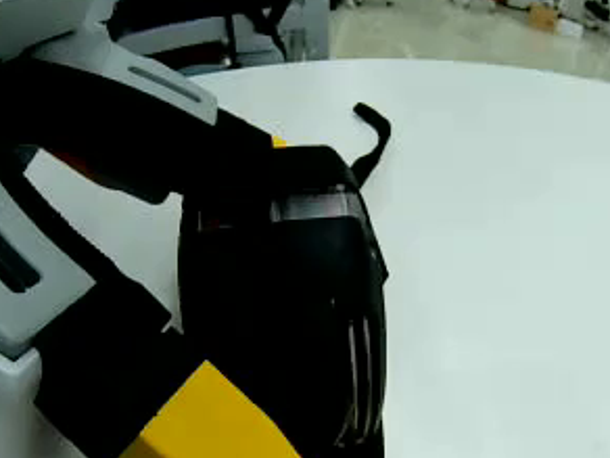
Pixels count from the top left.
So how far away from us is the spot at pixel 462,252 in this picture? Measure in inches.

7.8 in

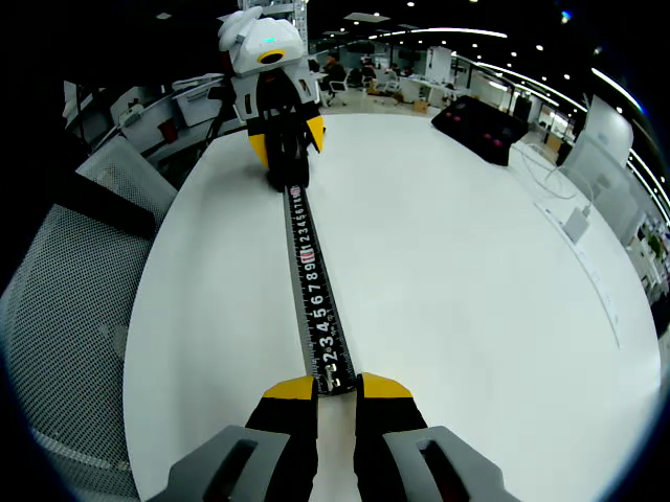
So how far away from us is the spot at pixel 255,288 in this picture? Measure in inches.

6.7 in

